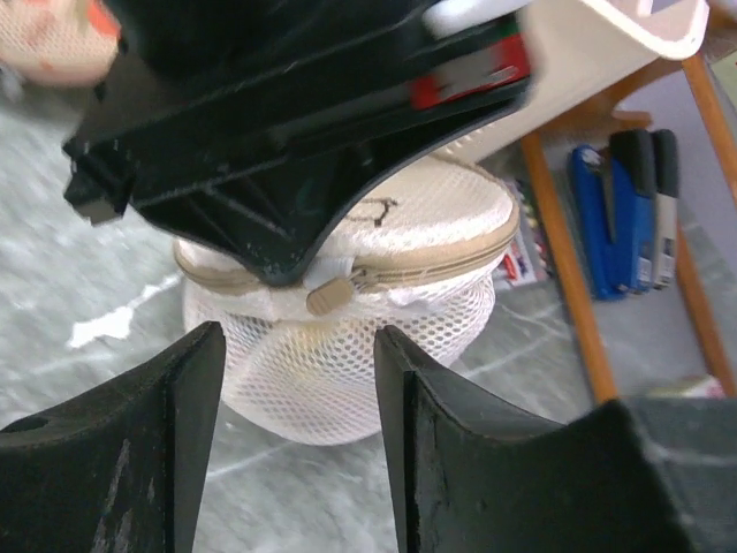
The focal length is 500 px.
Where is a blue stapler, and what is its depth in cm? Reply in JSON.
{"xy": [615, 184], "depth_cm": 44.1}
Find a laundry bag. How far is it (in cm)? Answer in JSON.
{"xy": [408, 258], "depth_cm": 18.3}
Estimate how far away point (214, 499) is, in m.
0.286
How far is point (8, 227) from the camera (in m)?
0.278
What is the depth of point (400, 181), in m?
0.248
